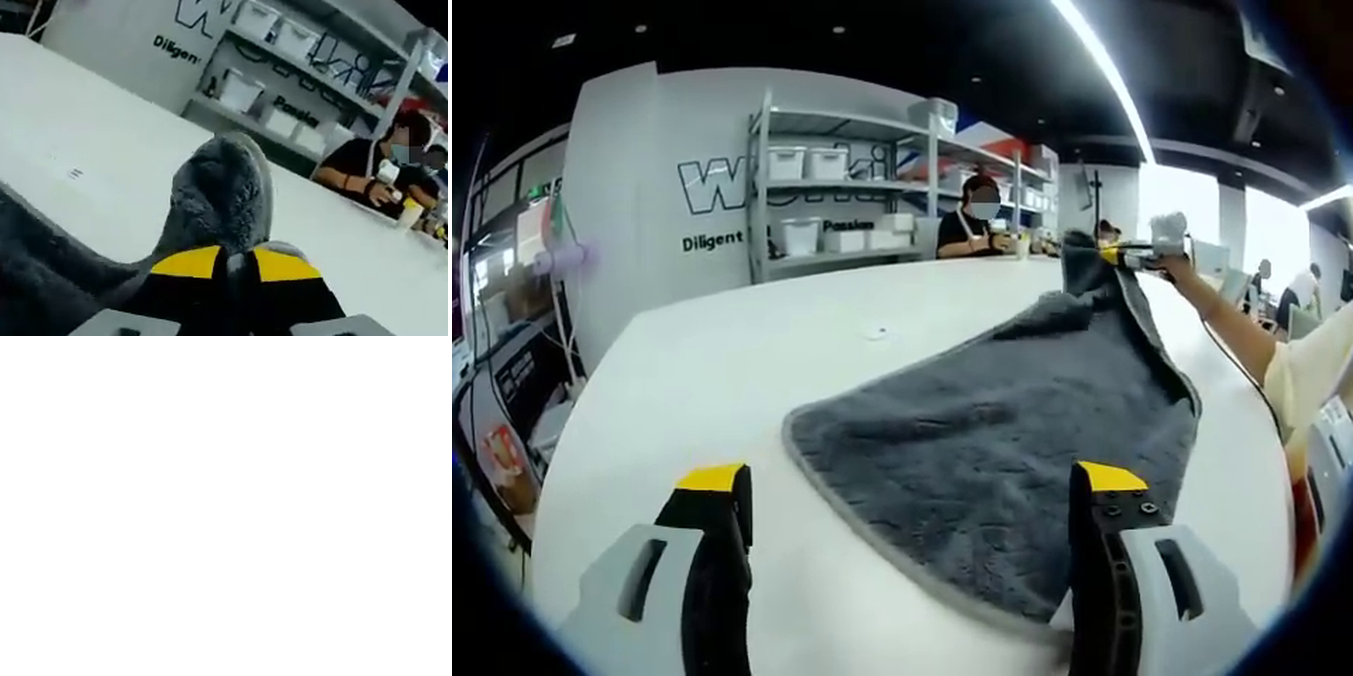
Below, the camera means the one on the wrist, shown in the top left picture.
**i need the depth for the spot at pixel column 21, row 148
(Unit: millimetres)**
The depth is 305 millimetres.

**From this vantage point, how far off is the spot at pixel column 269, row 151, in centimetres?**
Roughly 266.1 centimetres.

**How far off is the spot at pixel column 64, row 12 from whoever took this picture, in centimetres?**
203.6 centimetres from the camera.

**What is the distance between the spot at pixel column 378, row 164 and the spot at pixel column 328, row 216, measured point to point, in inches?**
Just about 25.7 inches.

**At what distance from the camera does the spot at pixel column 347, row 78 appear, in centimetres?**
About 250.6 centimetres from the camera.

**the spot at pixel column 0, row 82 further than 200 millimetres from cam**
Yep.

